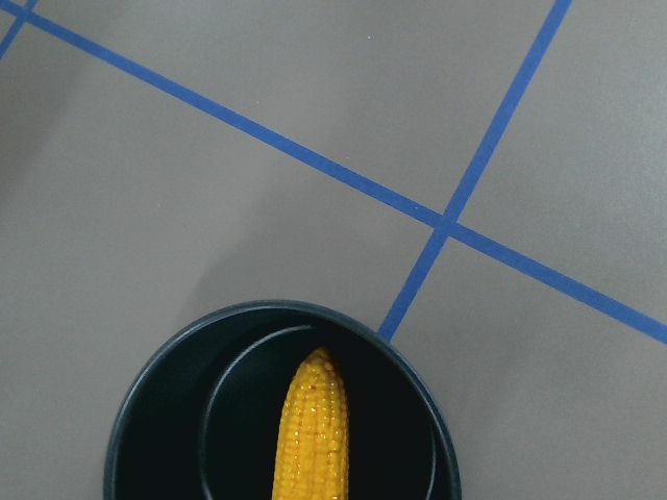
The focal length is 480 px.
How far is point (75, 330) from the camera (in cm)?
35.4
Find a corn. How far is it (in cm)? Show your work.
Position in the image: (311, 455)
Edges: (280, 423), (347, 425)
Apparent size = √((347 - 280)² + (425 - 423)²) = 67 px
Real size ≈ 3.8 cm
Depth = focal length × real size / apparent size = 480 × 3.8 / 67 = 27.2 cm
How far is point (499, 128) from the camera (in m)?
0.318
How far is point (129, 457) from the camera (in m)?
0.251
